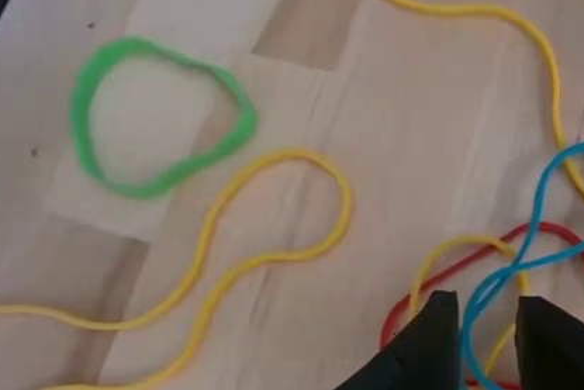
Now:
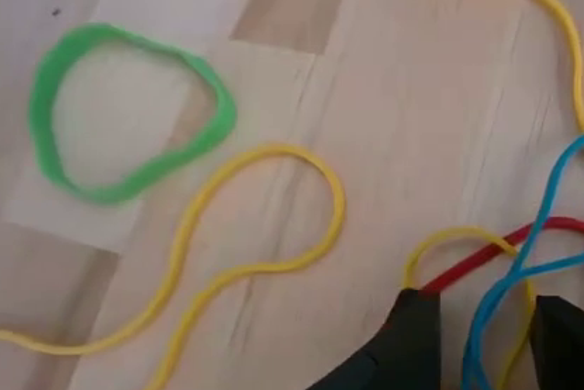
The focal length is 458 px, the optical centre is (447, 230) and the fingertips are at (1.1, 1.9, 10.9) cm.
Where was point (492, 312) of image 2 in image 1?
[482, 301]
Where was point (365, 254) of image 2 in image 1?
[370, 247]
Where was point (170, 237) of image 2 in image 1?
[196, 229]
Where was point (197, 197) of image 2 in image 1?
[221, 195]
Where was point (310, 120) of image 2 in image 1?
[321, 129]
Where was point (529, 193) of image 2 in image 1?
[516, 200]
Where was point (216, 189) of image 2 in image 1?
[237, 188]
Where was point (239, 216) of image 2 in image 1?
[259, 211]
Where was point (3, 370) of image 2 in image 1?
[47, 343]
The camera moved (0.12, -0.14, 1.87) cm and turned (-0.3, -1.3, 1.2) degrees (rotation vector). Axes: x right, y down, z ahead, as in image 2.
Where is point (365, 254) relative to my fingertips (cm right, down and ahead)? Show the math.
Same point in image 1: (370, 247)
Lens distortion: small
Without the rotation = (370, 247) rotated by (0.3, 1.3, -1.2) degrees = (381, 246)
Shift in x = 381 - 365 = 16 px
Pixels from centre = 381 - 447 = -66 px
Depth = (focal length · move right - pixels from centre · move ahead) / shift = (458 · 0.12 - (-66) · 1.87) / 16 = (54.96 - (-123.42)) / 16 = 178.38 / 16 = 11.1 cm
Right of the camera = (x - centre x) · depth / focal length = (365 - 447) · 11.1 / 458 = -2.0 cm
Down from the camera = (y - centre y) · depth / focal length = (254 - 230) · 11.1 / 458 = 0.6 cm
Offset = (right, down, depth) - fingertips = (-2.0, 0.6, 11.1) - (1.1, 1.9, 10.9) = (-3.1, -1.3, 0.2) cm
If I closed now, would that point be between the fingertips? maybe
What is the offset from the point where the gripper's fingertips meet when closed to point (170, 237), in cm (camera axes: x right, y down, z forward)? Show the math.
Same point in image 1: (196, 229)
Lens distortion: small
Without the rotation = (196, 229) rotated by (0.3, 1.3, -1.2) degrees = (209, 232)
Shift in x = 209 - 170 = 39 px
Pixels from centre = 209 - 447 = -238 px
Depth = (focal length · move right - pixels from centre · move ahead) / shift = (458 · 0.12 - (-238) · 1.87) / 39 = (54.96 - (-445.06)) / 39 = 500.02 / 39 = 12.8 cm
Right of the camera = (x - centre x) · depth / focal length = (170 - 447) · 12.8 / 458 = -7.7 cm
Down from the camera = (y - centre y) · depth / focal length = (237 - 230) · 12.8 / 458 = 0.2 cm
Offset = (right, down, depth) - fingertips = (-7.7, 0.2, 12.8) - (1.1, 1.9, 10.9) = (-8.8, -1.7, 1.9) cm
If I closed now, would that point be between the fingertips? no
